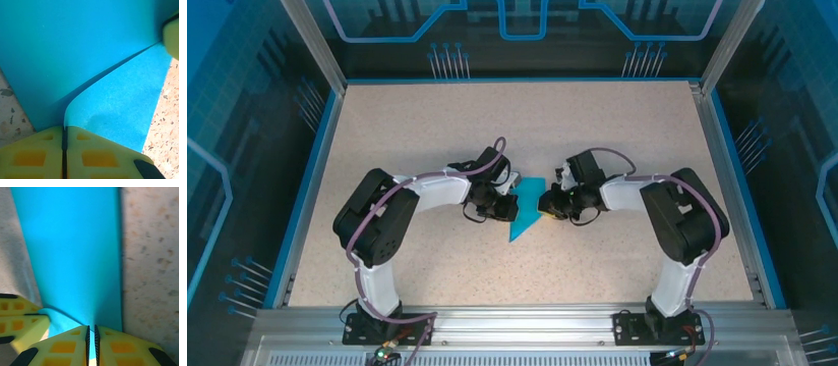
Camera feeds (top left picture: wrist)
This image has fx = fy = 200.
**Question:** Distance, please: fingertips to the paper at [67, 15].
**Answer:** 54 millimetres

